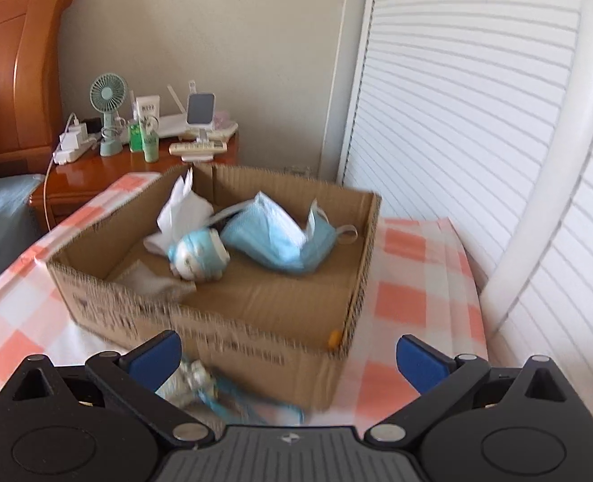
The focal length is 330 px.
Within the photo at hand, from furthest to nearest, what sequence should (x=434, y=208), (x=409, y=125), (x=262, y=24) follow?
(x=262, y=24) > (x=409, y=125) > (x=434, y=208)

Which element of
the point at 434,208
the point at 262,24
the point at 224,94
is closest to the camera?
the point at 434,208

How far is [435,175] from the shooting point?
553 millimetres

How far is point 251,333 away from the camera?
19.3 centimetres

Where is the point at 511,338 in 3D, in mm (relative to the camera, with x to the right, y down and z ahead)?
(249, 108, 317)

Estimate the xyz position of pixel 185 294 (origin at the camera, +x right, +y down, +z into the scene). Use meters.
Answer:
(-0.098, 0.046, 0.281)

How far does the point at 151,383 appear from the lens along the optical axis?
97 millimetres

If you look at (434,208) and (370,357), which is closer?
(370,357)

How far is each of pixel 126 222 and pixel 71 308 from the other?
4.52 inches

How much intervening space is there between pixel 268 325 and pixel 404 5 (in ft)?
2.406

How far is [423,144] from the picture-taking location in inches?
23.12

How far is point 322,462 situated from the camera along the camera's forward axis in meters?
0.048

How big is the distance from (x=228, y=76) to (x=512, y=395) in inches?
40.13

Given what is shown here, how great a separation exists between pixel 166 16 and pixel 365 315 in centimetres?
94.6

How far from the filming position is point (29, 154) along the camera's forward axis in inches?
26.62

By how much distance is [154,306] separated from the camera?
206mm

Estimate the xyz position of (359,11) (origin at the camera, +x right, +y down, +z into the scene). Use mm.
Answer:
(187, -675, 805)

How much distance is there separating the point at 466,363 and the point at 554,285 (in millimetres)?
276

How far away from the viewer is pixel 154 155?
2.372 ft

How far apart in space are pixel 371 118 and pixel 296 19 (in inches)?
14.79

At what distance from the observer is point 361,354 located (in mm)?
284

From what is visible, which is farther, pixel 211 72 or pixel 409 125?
pixel 211 72

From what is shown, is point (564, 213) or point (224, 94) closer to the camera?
point (564, 213)
